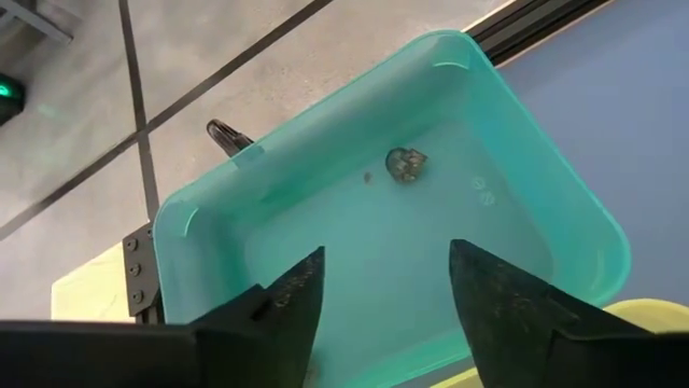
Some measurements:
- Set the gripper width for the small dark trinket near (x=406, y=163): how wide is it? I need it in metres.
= 0.022
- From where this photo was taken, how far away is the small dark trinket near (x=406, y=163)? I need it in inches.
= 7.9
